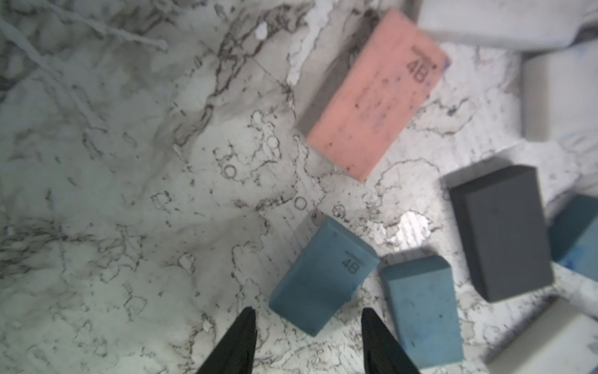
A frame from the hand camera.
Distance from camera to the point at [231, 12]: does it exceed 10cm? no
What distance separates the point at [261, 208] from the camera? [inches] 3.5
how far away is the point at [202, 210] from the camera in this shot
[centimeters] 9.1
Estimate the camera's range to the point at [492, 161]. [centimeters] 7.7
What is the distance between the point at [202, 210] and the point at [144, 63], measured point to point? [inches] 2.0
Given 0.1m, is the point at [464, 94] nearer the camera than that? yes
